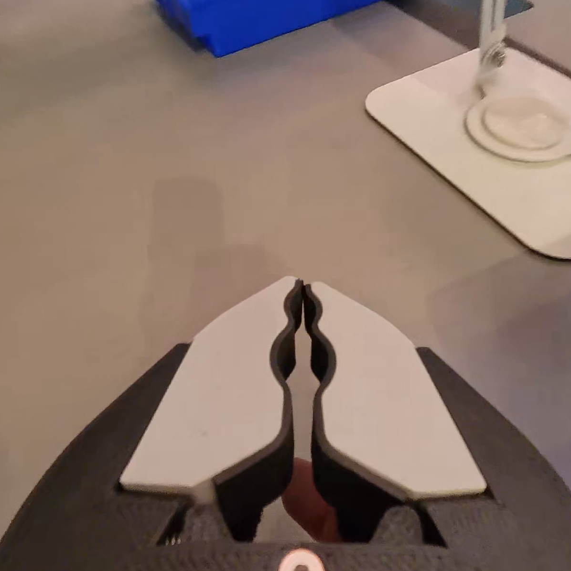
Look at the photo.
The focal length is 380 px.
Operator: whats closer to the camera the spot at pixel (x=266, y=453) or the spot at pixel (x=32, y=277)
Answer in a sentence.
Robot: I'd say the spot at pixel (x=266, y=453).
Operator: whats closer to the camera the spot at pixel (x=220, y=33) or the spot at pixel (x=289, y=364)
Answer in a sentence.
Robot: I'd say the spot at pixel (x=289, y=364).
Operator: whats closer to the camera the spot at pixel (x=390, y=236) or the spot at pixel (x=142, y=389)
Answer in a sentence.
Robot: I'd say the spot at pixel (x=142, y=389).
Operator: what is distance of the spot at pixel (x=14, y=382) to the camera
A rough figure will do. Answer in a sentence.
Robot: The depth is 9 in.
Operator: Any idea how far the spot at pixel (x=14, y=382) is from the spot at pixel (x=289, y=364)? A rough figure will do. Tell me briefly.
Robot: Straight line: 8 in.
